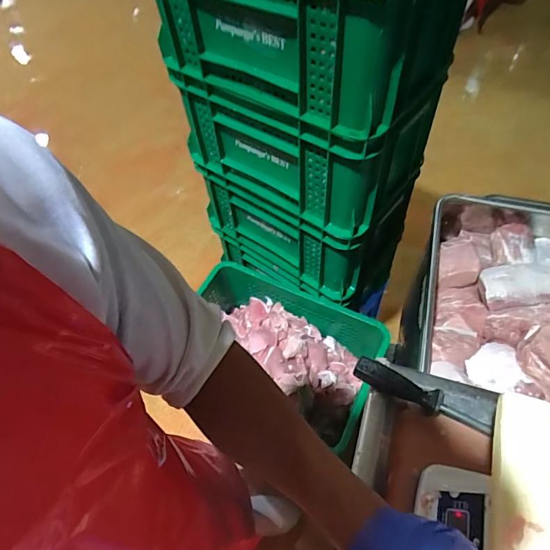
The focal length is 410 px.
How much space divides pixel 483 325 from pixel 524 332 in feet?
0.266

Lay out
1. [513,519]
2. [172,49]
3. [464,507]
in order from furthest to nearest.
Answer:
[172,49]
[464,507]
[513,519]

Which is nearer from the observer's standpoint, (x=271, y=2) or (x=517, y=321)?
(x=271, y=2)

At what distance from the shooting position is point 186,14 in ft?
2.428

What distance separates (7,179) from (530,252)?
109.9 centimetres

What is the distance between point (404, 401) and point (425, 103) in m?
0.592

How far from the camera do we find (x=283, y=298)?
3.845 feet

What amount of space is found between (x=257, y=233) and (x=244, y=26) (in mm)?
561

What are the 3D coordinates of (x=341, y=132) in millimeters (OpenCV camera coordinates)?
(115, -244, 696)

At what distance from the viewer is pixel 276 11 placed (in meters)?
0.630

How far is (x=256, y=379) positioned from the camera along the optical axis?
39.7 centimetres

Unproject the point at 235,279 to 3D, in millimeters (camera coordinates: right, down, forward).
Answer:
(-119, 15, 1223)

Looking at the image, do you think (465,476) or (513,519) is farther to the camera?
(465,476)

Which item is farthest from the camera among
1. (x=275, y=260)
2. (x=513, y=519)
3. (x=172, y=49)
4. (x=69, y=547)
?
(x=275, y=260)

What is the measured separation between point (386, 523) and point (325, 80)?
2.014 feet

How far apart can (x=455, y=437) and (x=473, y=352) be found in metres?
0.326

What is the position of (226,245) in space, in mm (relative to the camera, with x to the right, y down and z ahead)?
(-158, -95, 1324)

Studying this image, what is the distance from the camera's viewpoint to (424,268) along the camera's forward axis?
112.9 centimetres

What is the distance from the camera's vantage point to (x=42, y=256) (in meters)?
0.200

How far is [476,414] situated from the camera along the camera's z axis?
0.572m

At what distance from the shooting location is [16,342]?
16.5cm

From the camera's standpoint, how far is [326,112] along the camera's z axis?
0.699 meters

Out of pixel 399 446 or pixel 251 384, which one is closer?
pixel 251 384
